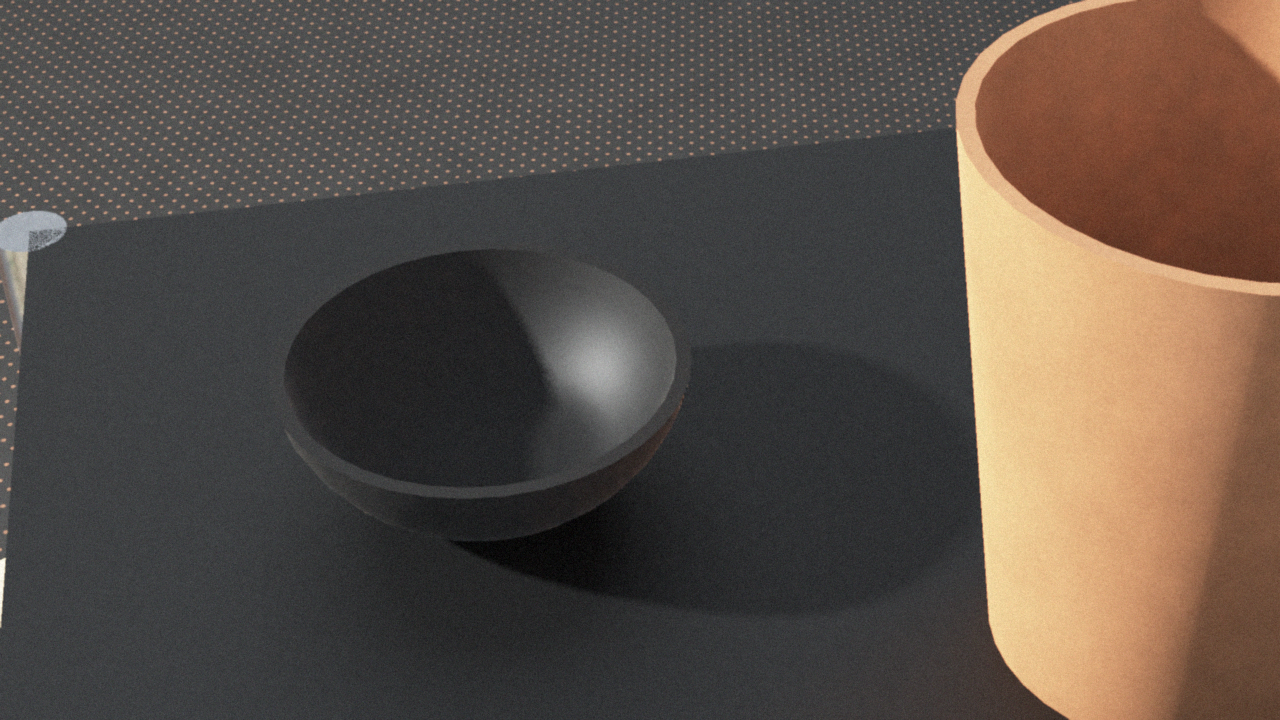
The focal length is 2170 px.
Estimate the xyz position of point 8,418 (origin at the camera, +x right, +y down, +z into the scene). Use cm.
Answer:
(-60.8, 5.6, 209.2)

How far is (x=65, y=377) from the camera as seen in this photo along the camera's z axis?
18.27 inches

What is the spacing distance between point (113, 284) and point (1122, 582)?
248mm

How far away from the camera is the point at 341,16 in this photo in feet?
8.936

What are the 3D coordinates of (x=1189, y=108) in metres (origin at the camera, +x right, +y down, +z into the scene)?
(0.096, -0.044, 0.380)

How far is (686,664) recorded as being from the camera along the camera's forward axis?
0.393 metres

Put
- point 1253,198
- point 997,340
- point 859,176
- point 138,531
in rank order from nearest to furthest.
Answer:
point 997,340
point 1253,198
point 138,531
point 859,176

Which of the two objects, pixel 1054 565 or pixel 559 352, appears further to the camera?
pixel 559 352

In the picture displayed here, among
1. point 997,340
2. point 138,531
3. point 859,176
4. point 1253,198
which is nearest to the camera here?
point 997,340

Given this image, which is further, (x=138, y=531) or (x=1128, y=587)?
(x=138, y=531)

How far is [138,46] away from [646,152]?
0.676 meters

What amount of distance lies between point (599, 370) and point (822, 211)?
0.090 meters

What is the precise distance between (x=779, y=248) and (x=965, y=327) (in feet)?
0.164

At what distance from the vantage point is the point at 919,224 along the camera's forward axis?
1.658 feet

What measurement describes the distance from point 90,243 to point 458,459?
125 mm

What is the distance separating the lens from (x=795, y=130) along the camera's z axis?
2.489 metres

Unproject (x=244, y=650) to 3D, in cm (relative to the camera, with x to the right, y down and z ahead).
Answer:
(-7.2, 5.3, 39.8)

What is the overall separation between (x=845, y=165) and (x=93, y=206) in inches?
77.72

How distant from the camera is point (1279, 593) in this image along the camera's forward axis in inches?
13.60

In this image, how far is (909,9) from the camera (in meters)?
2.714

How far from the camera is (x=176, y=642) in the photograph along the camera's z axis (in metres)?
0.400

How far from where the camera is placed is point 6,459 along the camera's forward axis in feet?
6.702
